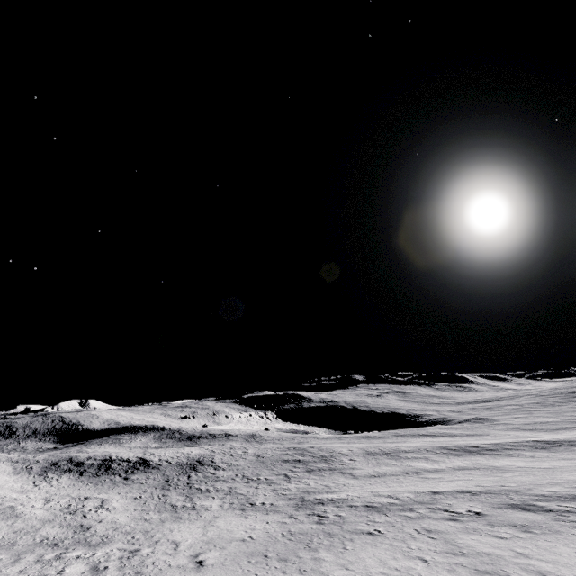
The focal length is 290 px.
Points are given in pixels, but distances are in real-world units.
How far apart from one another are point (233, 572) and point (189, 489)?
81.3 ft

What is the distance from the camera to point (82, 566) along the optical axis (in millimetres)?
14234

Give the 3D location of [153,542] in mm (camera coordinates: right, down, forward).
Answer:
(-8139, 15380, 17422)

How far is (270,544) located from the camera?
14438 millimetres

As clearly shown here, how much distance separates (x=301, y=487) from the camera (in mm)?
29203

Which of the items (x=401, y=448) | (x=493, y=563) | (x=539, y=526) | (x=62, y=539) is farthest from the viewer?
(x=401, y=448)

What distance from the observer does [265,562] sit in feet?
39.8

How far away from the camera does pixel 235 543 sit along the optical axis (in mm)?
15281

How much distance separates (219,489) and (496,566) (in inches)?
1133

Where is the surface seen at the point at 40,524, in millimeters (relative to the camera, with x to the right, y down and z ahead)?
(-19810, 18944, 23094)

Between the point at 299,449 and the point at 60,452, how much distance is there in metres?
68.5

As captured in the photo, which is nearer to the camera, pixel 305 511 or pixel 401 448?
pixel 305 511

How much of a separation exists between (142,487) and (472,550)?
35.7 metres

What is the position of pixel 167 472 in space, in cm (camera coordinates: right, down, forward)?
(-1691, 2590, 4053)

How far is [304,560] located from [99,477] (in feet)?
133

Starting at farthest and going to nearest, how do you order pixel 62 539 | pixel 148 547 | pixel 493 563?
1. pixel 62 539
2. pixel 148 547
3. pixel 493 563

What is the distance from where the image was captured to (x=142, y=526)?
21.5 metres

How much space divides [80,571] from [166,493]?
64.6ft

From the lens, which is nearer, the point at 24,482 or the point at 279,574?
the point at 279,574

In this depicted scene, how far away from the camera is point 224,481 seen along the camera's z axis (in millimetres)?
34438

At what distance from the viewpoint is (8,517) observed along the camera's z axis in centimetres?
2395

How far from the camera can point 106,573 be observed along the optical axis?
12.9 m

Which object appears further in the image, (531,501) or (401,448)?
(401,448)
